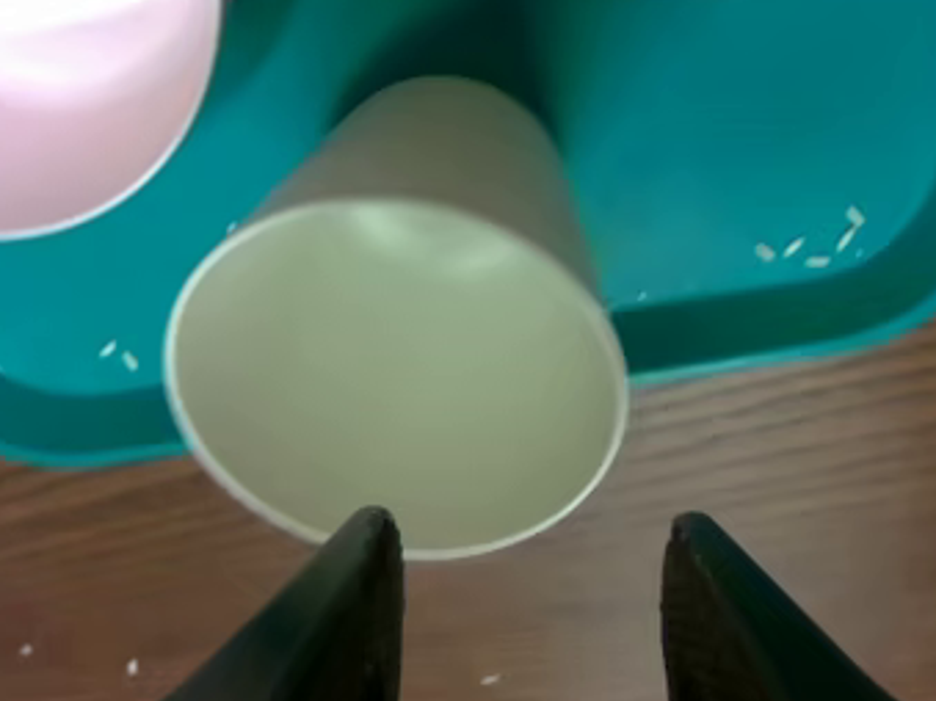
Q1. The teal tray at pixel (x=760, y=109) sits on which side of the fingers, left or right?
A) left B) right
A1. B)

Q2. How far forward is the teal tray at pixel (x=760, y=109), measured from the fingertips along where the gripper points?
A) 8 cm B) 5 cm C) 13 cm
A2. C)

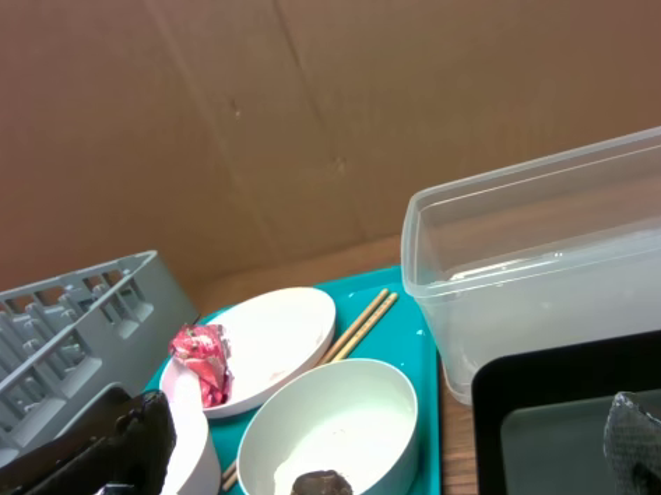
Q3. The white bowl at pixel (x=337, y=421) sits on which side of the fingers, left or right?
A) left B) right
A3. A)

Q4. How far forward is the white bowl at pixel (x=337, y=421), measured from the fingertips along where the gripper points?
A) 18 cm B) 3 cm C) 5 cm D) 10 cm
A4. A)

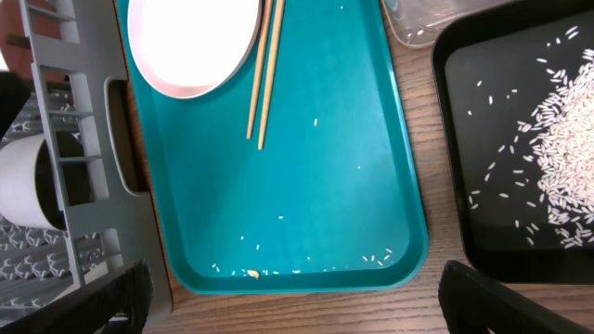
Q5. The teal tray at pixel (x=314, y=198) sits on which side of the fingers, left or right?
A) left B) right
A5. B)

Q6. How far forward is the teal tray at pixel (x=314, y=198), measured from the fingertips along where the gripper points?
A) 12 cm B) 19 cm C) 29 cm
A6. B)

